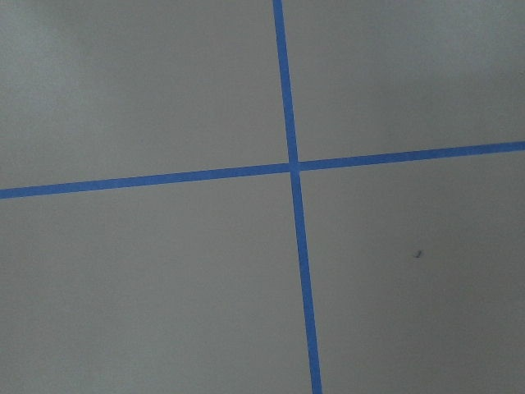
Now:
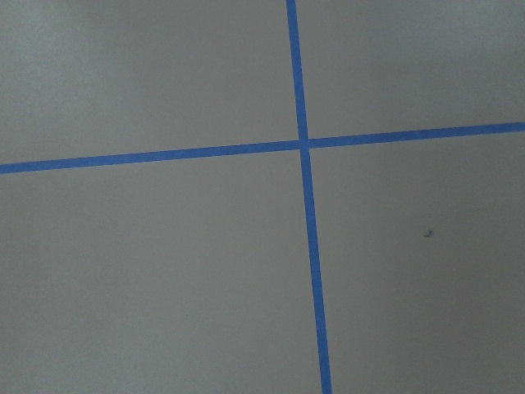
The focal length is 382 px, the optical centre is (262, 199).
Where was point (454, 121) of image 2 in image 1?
[441, 142]
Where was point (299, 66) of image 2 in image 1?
[289, 90]
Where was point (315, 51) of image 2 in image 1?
[304, 74]
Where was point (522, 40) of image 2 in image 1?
[508, 61]
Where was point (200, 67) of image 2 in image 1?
[190, 92]
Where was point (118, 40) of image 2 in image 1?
[109, 66]
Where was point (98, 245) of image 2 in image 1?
[92, 270]
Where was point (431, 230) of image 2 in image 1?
[420, 250]
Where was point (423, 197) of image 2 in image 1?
[412, 218]
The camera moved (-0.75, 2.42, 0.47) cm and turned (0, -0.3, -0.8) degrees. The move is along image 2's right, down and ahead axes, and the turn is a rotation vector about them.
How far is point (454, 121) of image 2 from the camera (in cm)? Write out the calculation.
Match in image 1: (441, 142)
Lens distortion: small
Without the rotation = (441, 142) rotated by (0, 0.3, 0.8) degrees = (444, 144)
Disparity in y = 144 − 121 = 23 px
Pixels from centre = 144 − 199 = -55 px
Depth = (focal length × move down − pixels from centre × move ahead) ÷ disparity = (382 × 2.42 − (-55) × 0.47) ÷ 23 = (924.44 − (-25.85)) ÷ 23 = 950.29 ÷ 23 = 41.3 cm
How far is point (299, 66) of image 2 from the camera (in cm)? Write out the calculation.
Match in image 1: (289, 90)
Lens distortion: small
Without the rotation = (289, 90) rotated by (0, 0.3, 0.8) degrees = (293, 90)
Disparity in y = 90 − 66 = 24 px
Pixels from centre = 90 − 199 = -109 px
Depth = (focal length × move down − pixels from centre × move ahead) ÷ disparity = (382 × 2.42 − (-109) × 0.47) ÷ 24 = (924.44 − (-51.23)) ÷ 24 = 975.67 ÷ 24 = 40.7 cm
